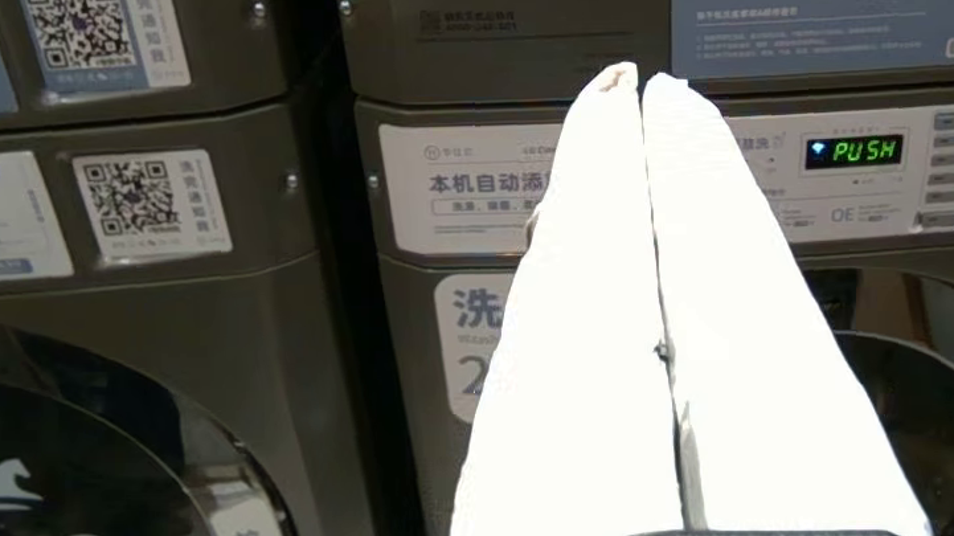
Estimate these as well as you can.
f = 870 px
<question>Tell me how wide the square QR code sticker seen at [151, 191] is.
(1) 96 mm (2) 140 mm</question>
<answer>1</answer>
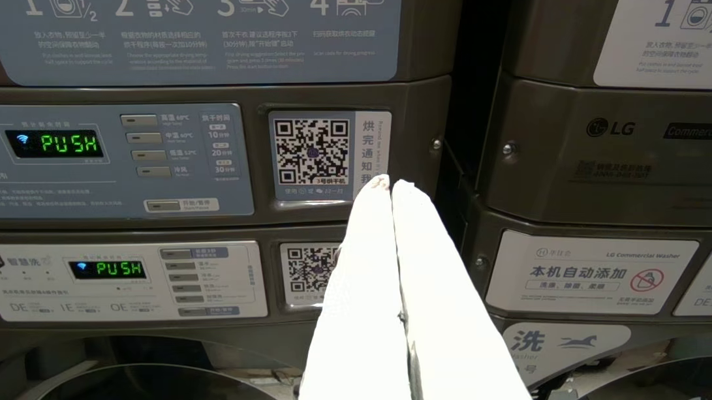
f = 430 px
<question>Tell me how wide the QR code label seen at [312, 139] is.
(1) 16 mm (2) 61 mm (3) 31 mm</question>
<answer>2</answer>
